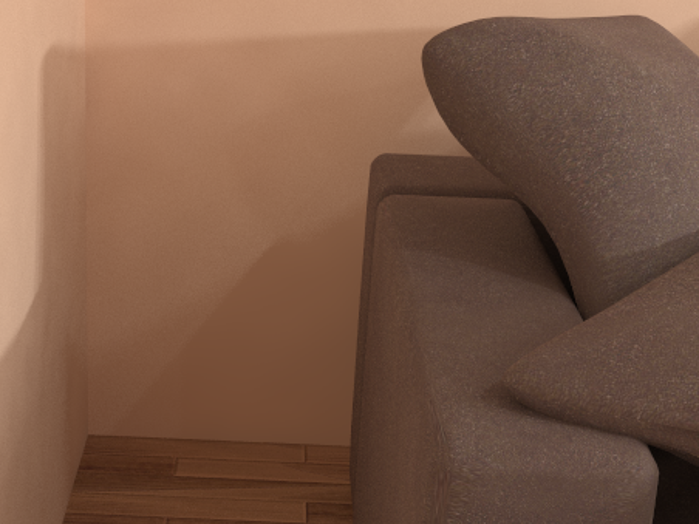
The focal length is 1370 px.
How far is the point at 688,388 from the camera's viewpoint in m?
1.58

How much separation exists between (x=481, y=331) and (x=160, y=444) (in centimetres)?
141

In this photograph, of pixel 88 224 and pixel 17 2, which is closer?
pixel 17 2

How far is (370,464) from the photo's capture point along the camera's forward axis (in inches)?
89.8

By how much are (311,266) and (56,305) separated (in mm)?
645

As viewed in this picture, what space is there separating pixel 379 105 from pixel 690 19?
2.12ft

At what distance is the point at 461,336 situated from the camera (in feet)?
6.02

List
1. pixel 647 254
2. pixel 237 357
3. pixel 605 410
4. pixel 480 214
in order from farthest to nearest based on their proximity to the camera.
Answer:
pixel 237 357 > pixel 480 214 > pixel 647 254 > pixel 605 410

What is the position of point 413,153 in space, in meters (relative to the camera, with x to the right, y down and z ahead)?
(0.13, -0.23, 2.90)

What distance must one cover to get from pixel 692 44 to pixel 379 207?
33.7 inches

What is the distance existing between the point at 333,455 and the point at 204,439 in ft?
0.97

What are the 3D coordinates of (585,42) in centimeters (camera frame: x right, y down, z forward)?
(35, -33, 208)

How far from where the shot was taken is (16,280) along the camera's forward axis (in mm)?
2115

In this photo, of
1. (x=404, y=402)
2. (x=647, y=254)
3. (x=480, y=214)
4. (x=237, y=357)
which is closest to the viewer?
(x=404, y=402)

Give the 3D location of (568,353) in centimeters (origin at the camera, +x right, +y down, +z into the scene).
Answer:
(26, 11, 165)

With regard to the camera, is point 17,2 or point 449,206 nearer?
point 17,2

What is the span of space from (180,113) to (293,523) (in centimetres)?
88

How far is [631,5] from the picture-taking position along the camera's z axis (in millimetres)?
2818

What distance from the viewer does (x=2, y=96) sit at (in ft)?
6.38

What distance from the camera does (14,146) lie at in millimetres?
2058

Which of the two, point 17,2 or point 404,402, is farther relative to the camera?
point 17,2

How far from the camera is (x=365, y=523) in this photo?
2.32m

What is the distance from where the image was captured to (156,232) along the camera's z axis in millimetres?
2939
